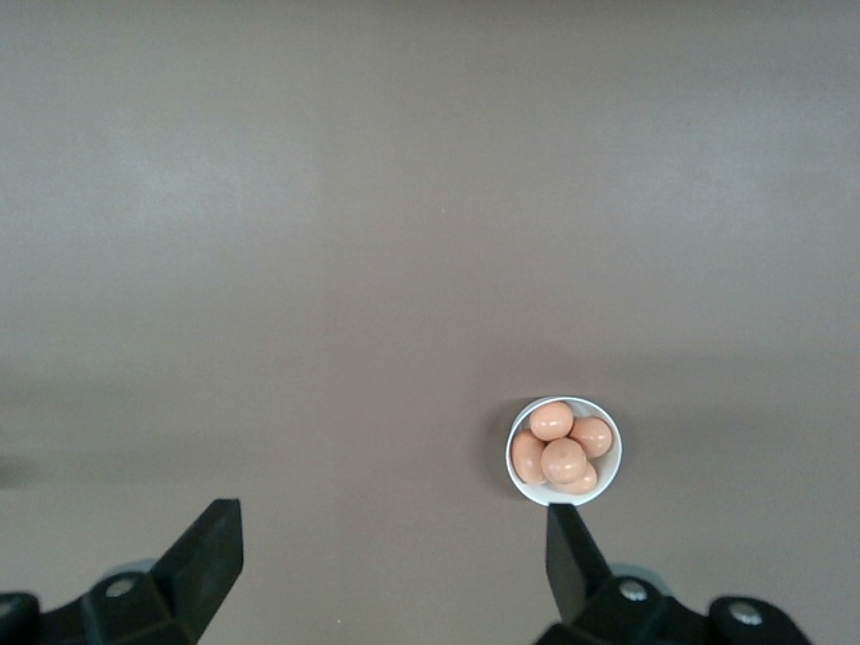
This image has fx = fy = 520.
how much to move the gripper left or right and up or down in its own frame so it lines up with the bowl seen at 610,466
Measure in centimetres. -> right by 19.5 centimeters, down by 12.7 centimeters
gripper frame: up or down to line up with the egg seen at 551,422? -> down
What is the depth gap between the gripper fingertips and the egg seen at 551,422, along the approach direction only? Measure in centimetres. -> about 34.2 centimeters
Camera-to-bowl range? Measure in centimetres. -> about 52.9 centimeters
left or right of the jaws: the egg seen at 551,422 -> right
